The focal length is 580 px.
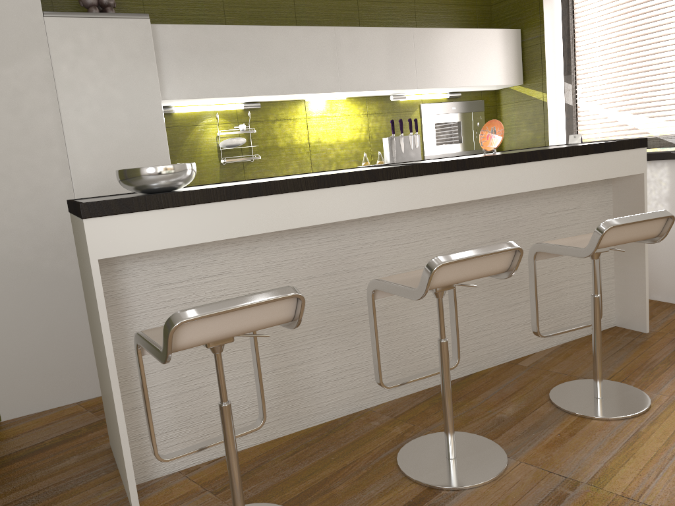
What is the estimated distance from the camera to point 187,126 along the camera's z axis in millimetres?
3862

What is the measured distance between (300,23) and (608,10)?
32.8 feet

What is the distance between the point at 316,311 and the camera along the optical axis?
2.62 metres

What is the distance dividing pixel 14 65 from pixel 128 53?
0.57 meters

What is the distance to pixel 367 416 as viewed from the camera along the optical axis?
271 centimetres

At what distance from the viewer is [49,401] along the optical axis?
3.19 metres

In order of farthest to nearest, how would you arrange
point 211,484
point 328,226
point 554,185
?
point 554,185 → point 328,226 → point 211,484

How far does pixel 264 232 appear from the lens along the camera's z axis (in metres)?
2.25

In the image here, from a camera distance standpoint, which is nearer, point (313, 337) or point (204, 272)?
point (204, 272)

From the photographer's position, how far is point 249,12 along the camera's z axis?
157 inches

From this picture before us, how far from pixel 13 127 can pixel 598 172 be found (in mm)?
3057

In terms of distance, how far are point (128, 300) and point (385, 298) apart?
3.85 ft

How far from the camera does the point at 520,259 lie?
6.67ft

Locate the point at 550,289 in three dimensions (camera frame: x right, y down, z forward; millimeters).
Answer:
(1209, 207, 3315)

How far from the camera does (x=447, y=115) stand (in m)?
4.83

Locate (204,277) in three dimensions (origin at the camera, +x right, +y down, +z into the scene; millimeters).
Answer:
(-538, 97, 2368)

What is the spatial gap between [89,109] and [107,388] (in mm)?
1655

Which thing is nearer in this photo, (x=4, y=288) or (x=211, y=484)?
(x=211, y=484)

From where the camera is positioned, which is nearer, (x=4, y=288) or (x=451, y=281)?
(x=451, y=281)

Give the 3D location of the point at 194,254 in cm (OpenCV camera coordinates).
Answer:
(-57, 1, 234)

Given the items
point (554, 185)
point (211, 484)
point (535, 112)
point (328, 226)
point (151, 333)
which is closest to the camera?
point (151, 333)

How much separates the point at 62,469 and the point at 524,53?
431cm

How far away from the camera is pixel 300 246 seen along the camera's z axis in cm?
256
